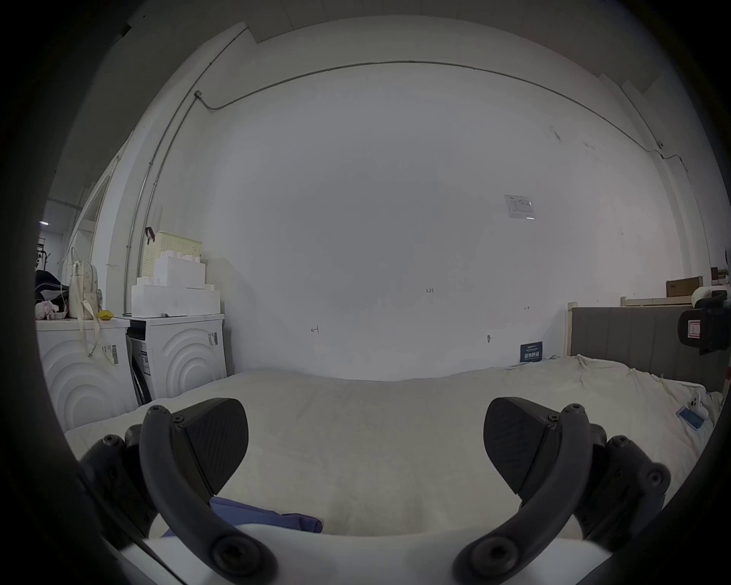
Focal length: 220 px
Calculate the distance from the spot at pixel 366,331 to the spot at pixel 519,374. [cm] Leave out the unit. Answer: 84.5
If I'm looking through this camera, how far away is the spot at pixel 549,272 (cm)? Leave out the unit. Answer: 104.5
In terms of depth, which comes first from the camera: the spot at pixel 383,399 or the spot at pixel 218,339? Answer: spot at pixel 383,399
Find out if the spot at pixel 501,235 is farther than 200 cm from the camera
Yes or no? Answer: No
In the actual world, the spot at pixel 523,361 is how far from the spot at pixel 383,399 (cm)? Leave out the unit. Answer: 90.1
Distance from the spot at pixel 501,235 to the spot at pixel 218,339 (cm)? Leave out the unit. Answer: 181.2
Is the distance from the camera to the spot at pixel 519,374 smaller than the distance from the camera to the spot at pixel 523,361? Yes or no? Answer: Yes
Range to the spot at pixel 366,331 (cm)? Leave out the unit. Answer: 116.4
